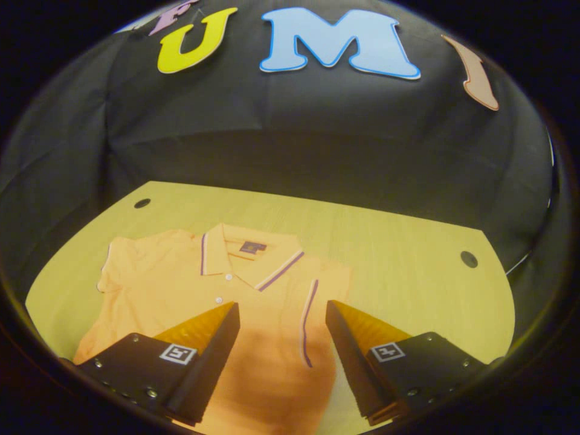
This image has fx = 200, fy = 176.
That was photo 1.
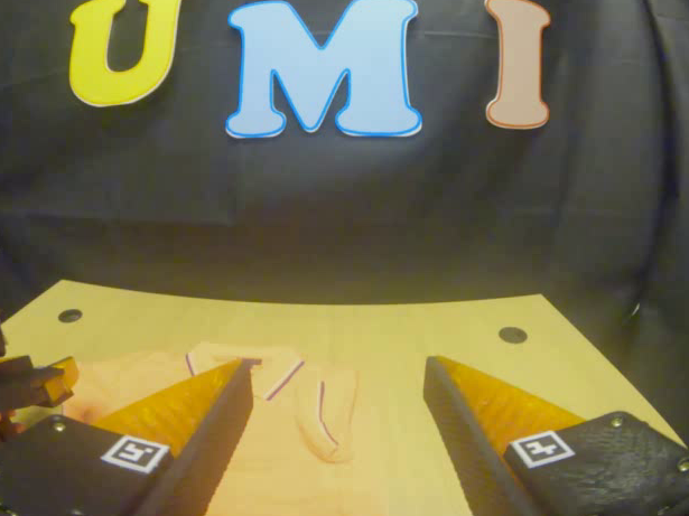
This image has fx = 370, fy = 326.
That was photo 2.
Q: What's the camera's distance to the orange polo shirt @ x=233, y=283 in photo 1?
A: 0.251 meters
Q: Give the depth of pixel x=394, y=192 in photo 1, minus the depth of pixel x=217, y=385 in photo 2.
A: 0.283 meters
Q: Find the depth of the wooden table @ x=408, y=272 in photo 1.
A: 0.269 meters
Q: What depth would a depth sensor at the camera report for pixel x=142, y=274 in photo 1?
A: 0.242 meters
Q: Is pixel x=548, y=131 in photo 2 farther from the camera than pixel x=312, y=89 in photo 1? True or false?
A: True
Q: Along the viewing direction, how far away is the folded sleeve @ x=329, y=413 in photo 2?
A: 0.418 meters
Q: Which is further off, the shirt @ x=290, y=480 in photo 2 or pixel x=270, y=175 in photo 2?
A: Pixel x=270, y=175 in photo 2
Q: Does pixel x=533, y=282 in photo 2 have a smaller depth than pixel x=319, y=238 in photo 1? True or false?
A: False
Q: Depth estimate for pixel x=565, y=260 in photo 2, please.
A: 0.709 meters
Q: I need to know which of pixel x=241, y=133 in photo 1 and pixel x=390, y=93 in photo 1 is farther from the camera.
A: Pixel x=241, y=133 in photo 1
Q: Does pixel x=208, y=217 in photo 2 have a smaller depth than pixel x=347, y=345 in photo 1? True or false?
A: False
